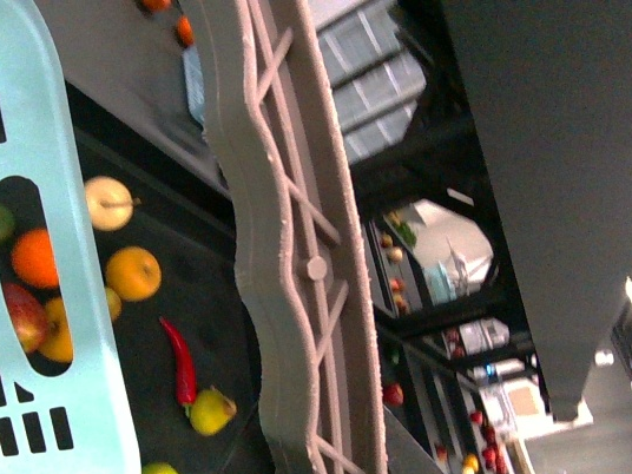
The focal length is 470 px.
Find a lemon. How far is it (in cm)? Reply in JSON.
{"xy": [212, 409], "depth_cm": 76.7}
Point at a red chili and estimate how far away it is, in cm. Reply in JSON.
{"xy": [185, 389], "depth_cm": 76.2}
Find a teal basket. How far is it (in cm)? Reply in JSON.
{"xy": [18, 460], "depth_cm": 25.6}
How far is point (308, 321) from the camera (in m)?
0.07
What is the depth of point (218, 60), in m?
0.07
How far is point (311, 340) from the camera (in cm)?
6.4
